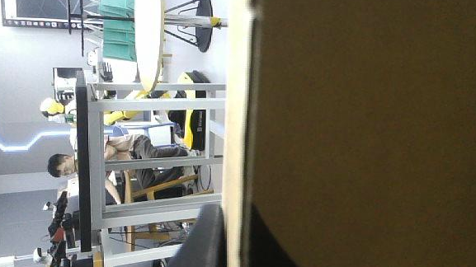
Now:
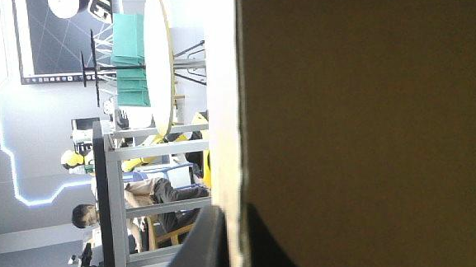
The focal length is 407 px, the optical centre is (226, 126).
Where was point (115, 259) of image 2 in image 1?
[90, 210]
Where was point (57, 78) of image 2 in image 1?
[40, 23]
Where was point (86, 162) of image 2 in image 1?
[66, 112]
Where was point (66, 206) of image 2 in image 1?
[42, 154]
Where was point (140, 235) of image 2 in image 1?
[116, 187]
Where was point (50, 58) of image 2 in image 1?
[35, 1]
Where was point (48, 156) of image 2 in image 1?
[27, 102]
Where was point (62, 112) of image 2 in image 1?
[43, 58]
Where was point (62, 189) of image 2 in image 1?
[39, 136]
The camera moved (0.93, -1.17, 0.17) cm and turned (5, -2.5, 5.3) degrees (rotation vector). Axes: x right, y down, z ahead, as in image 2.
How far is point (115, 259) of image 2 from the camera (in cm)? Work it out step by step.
Match in image 1: (90, 210)
Lens distortion: small
With the camera's turn undone = (90, 210) rotated by (-5, 2.5, -5.3) degrees = (117, 258)
Parallax in x = 117 - 115 = 2 px, too small to triangulate
Depth by eye ≈ 190.8 cm
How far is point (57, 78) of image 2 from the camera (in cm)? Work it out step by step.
Match in image 1: (40, 23)
Lens distortion: small
With the camera's turn undone = (40, 23) rotated by (-5, 2.5, -5.3) degrees = (57, 78)
Parallax in x = 57 - 57 = 0 px, too small to triangulate
Depth by eye ≈ 496.1 cm
